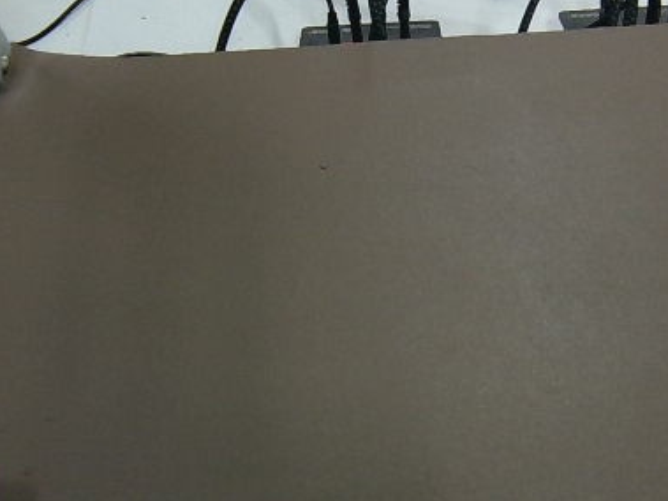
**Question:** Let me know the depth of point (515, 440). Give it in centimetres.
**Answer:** 29.9 cm

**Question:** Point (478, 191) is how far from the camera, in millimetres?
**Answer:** 363 mm

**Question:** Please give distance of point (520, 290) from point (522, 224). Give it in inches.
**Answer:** 1.3 in

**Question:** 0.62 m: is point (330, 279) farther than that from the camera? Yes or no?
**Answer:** No

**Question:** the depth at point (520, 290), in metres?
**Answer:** 0.334 m

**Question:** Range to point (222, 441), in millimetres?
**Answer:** 310 mm

